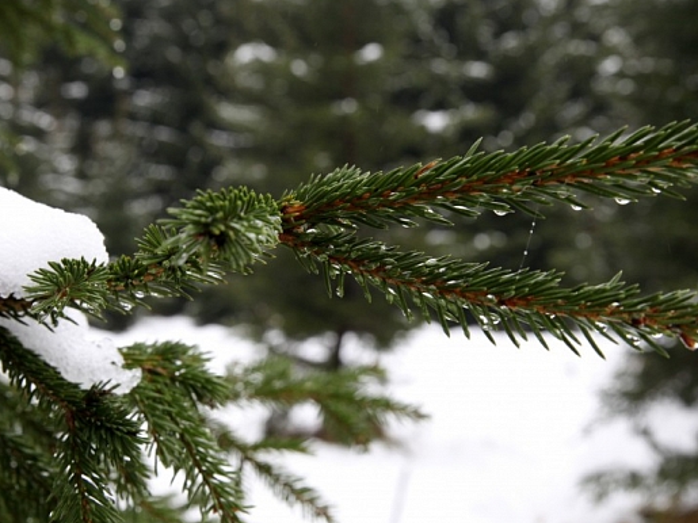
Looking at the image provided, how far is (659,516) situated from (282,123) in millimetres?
6661

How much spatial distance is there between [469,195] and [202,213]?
0.87 ft

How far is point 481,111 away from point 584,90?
8282mm

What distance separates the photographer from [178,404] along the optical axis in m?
0.80

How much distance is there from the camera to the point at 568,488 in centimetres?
712

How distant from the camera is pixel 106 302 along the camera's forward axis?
2.09 ft

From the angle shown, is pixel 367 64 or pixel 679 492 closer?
pixel 679 492

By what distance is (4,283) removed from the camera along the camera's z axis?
72 centimetres

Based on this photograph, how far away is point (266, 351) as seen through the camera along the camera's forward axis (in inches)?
351

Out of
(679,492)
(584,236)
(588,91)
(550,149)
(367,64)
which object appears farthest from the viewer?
(588,91)

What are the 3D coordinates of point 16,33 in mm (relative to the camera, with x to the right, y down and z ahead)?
(-1211, -832, 2225)

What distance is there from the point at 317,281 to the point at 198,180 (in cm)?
955

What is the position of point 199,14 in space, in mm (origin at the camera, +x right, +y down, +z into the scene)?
(-4430, -7294, 18451)

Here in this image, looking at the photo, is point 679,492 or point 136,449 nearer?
point 136,449

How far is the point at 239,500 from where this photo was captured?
801 millimetres

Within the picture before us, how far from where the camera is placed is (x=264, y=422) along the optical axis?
820cm

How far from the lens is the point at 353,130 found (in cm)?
875

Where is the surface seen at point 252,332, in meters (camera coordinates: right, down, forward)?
(-1.39, 1.02, 8.87)

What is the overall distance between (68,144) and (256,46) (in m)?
11.6

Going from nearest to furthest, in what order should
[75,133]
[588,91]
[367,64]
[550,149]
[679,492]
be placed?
[550,149] → [679,492] → [367,64] → [588,91] → [75,133]

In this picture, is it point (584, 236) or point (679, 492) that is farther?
point (584, 236)

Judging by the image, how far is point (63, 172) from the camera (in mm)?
14343

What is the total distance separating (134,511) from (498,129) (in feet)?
45.9
